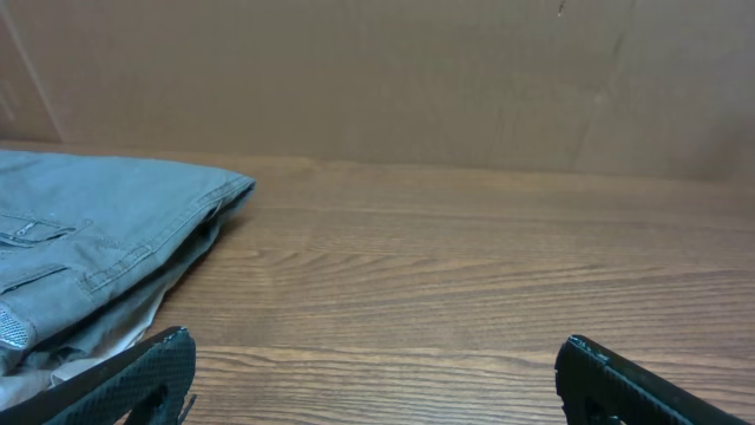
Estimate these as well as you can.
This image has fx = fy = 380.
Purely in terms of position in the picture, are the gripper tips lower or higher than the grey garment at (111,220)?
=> lower
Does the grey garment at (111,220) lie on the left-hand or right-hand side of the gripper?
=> left
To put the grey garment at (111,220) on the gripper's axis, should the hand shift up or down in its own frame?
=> down
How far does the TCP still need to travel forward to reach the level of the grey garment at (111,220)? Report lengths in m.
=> 0.196
